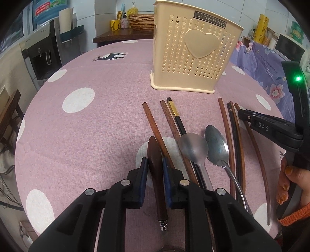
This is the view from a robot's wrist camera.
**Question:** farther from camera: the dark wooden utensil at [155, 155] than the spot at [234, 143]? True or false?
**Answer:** false

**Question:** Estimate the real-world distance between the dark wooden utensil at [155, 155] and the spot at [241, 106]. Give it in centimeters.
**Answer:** Estimated: 22.9 cm.

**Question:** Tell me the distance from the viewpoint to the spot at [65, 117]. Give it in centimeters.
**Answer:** It's about 15.5 cm away.

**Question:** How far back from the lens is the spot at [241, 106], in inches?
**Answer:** The depth is 8.3 in.

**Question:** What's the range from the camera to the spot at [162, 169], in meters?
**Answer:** Its depth is about 0.112 m.

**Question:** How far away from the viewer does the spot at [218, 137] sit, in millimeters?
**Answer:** Close to 132 mm.

